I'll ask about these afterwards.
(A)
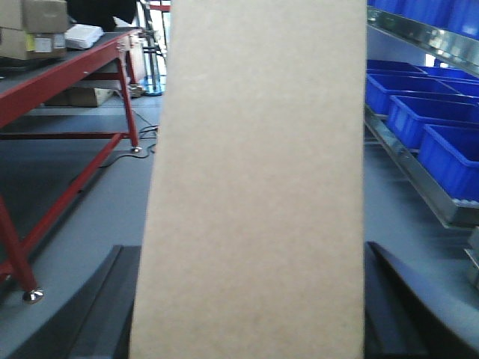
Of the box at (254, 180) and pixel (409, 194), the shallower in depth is the box at (254, 180).
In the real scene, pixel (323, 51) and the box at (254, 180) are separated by 3.3 centimetres, point to point.
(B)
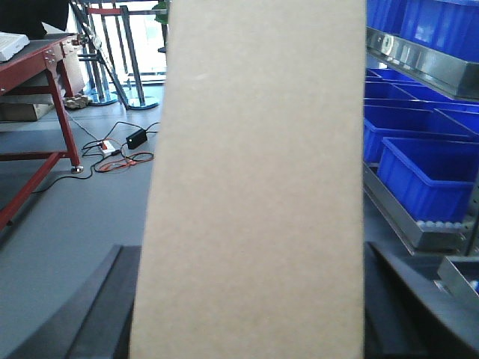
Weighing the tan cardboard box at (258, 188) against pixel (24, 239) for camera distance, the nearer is the tan cardboard box at (258, 188).
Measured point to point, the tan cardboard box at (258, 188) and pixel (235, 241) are 1.2 centimetres apart.
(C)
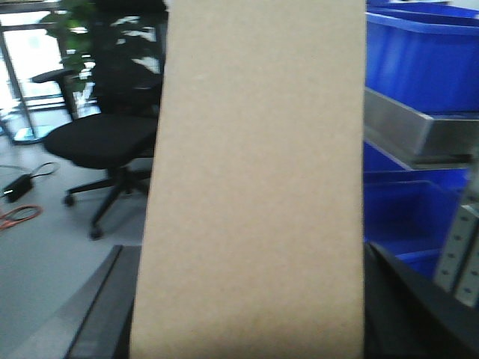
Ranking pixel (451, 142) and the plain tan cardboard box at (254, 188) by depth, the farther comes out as pixel (451, 142).
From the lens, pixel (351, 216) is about 7.7 centimetres away.
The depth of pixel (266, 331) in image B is 7.4 centimetres.
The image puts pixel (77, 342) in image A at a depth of 7.0 centimetres.
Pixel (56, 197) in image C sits 233.7 centimetres from the camera.
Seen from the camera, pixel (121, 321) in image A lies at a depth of 7.5 centimetres.
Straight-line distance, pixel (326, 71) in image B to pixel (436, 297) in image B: 5.3 centimetres.
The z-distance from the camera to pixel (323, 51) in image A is 8.4 centimetres.
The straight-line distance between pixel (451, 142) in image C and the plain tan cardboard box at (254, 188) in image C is 73.2 centimetres.
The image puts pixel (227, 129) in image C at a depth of 8.0 centimetres.
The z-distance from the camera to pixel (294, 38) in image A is 8.4 centimetres.
